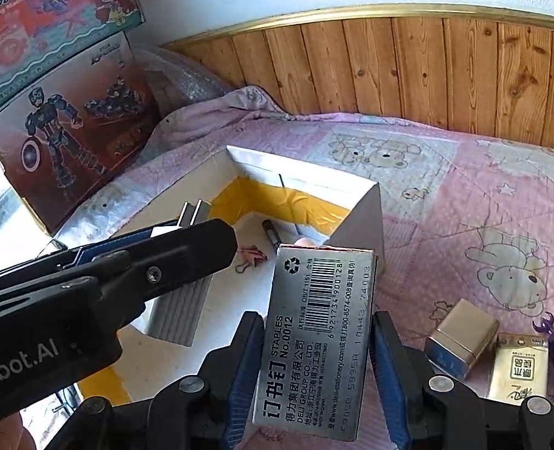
Find the depth of pixel (165,398). Report lengths in centimeters. Reply in plain English.
Close to 6.8 centimeters.
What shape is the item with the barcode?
A rectangular box
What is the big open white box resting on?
A bed with a patterned sheet
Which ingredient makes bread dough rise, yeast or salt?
Yeast
How far does the camera sit from the gold cube seen at (463,344) in centimeters? Reply in plain English.
Approximately 24.3 centimeters.
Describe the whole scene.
A black gripper holds a small grey box of staples above a bed with a pinkish, bear-patterned sheet. A large open white carton with a few items inside sits behind it, and small tan and gold boxes lie to the right. Wood paneling runs along the back, and a picture of robots is at the upper left.
